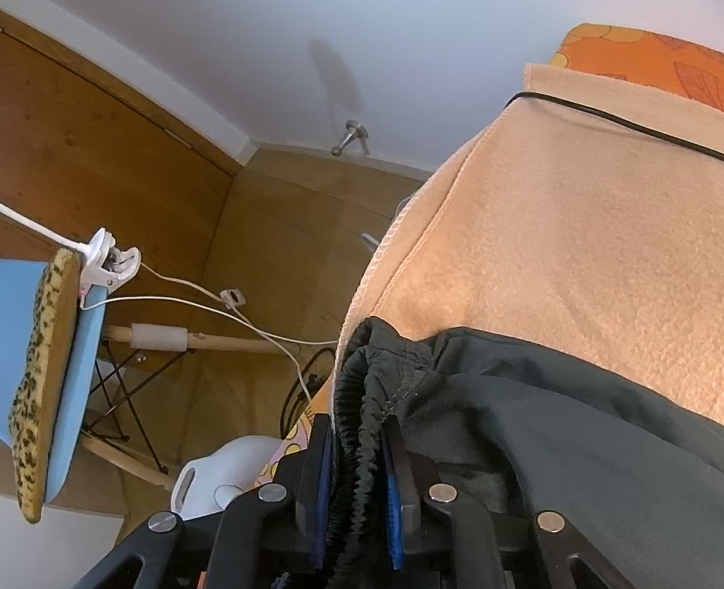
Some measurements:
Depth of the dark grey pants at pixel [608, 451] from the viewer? 9.6 centimetres
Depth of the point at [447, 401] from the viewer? 12.5 centimetres
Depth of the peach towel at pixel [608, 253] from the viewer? 12.5 centimetres
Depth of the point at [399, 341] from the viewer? 13.7 centimetres
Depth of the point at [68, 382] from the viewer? 33.4 centimetres
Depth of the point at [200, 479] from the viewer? 36.8 centimetres
